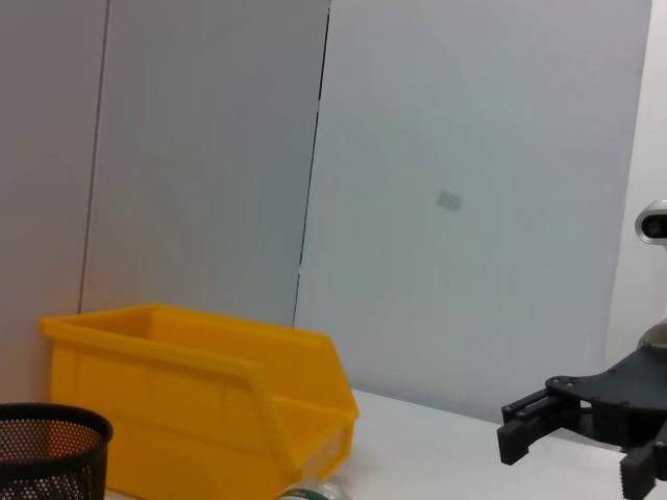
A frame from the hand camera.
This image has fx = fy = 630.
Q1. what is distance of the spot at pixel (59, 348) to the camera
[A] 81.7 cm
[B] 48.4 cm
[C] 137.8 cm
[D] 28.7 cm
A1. [B] 48.4 cm

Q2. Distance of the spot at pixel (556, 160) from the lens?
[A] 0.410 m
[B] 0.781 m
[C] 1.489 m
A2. [B] 0.781 m

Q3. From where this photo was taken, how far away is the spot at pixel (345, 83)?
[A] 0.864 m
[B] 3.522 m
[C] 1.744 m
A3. [A] 0.864 m

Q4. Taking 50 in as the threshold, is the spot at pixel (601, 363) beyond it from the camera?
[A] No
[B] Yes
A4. [A] No

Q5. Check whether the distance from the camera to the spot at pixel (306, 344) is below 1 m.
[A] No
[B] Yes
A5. [B] Yes

